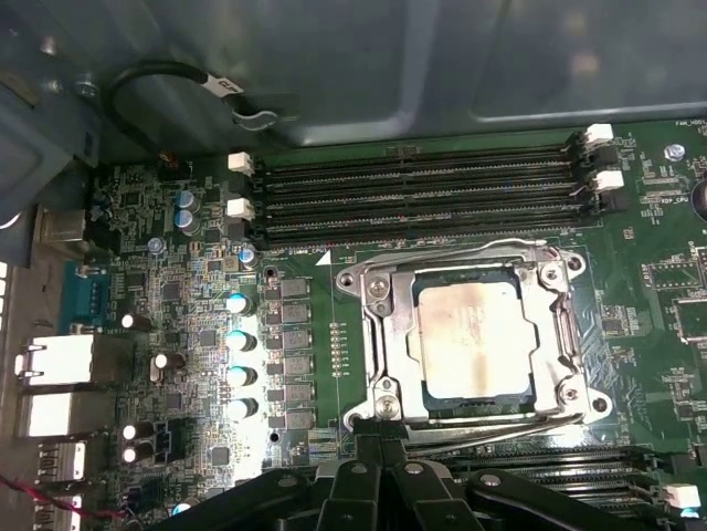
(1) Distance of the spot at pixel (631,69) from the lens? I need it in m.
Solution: ~0.16 meters
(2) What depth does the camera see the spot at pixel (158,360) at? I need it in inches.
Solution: ~7 inches
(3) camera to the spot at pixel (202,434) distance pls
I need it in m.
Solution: ~0.17 meters
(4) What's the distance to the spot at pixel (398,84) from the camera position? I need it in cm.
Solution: ~17 centimeters
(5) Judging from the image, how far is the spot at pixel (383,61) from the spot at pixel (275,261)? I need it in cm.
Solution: ~9 centimeters
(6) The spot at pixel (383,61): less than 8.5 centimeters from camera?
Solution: no
